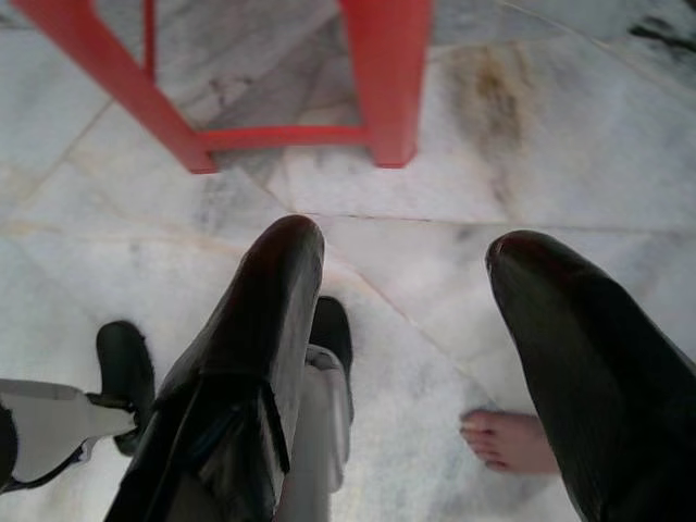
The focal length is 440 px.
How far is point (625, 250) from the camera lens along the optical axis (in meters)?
0.63

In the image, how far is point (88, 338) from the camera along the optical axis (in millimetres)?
648

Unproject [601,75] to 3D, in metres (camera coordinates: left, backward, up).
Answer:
(-0.369, -0.633, 0.261)

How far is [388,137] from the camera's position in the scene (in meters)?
0.51

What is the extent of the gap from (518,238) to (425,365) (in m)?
0.56

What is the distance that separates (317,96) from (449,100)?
193 mm

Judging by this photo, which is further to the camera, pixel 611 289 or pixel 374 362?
pixel 374 362

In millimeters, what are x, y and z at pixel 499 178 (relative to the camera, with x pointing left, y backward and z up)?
(-220, -634, 111)

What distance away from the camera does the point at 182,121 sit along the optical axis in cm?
47.2

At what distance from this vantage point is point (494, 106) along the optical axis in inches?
25.01

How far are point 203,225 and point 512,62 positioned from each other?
0.51 m

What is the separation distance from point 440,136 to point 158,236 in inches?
17.32

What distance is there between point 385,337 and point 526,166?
321mm

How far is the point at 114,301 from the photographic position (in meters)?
0.65

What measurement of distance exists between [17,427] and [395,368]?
43.5cm

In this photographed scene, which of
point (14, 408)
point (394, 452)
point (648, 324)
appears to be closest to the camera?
point (648, 324)

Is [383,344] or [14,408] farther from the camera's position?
[383,344]

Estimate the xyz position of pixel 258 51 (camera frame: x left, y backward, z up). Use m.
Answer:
(0.132, -0.643, 0.299)

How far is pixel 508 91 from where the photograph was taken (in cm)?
63.5

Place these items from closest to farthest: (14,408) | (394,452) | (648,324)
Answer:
(648,324) < (14,408) < (394,452)

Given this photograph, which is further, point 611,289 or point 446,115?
point 446,115

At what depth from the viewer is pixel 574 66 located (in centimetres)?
63.4

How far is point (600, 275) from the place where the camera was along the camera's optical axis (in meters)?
0.07
